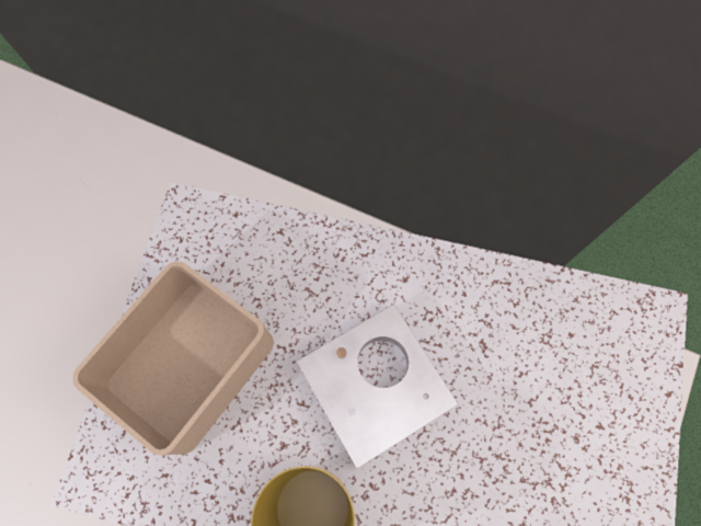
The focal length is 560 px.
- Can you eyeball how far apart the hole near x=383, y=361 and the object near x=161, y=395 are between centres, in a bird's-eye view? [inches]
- About 7.2 inches
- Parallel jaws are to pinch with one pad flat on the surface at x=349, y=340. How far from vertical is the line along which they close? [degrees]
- About 0°
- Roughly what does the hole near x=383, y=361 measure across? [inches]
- About 1.8 inches
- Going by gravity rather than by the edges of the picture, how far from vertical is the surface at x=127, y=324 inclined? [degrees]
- About 1°
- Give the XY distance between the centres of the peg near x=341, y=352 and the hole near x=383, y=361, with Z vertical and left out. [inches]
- About 1.5 inches
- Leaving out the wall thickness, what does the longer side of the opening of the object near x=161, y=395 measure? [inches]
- About 5.0 inches
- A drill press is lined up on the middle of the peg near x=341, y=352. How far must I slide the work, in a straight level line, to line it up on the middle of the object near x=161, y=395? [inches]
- About 5.7 inches
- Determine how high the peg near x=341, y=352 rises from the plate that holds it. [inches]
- About 0.4 inches
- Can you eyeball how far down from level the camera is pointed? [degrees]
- About 72°
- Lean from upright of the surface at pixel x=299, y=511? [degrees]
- About 90°
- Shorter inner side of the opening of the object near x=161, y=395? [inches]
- About 4.0 inches
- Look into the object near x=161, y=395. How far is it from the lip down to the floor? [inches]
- About 2.3 inches
